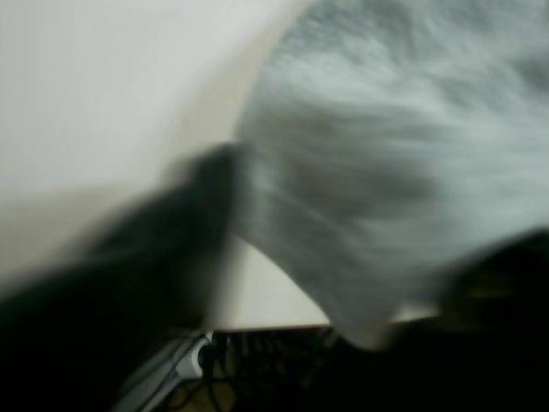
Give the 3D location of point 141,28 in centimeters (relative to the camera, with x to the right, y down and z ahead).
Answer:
(-6.1, -8.2, 21.3)

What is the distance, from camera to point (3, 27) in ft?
0.84

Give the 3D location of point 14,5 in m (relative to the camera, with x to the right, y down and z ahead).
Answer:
(-0.135, -0.105, 0.248)

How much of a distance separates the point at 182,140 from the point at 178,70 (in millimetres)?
32

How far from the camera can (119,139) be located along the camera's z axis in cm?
23.2

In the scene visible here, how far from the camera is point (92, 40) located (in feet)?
0.75

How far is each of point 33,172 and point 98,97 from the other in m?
0.07

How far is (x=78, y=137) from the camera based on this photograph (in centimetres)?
24.5

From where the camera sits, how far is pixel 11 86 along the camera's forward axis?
26.1 centimetres

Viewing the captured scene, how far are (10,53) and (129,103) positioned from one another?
0.08 meters

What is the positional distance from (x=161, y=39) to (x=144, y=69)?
1.6cm

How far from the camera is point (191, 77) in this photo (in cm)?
20.6

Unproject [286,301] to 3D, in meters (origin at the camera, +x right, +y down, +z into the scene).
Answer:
(0.006, 0.045, 0.210)

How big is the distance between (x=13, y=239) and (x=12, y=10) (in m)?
0.13

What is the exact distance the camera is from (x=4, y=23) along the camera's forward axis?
0.832 ft

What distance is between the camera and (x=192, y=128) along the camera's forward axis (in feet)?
0.69

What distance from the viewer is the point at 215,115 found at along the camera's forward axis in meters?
0.20

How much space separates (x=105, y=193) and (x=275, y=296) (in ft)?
0.35
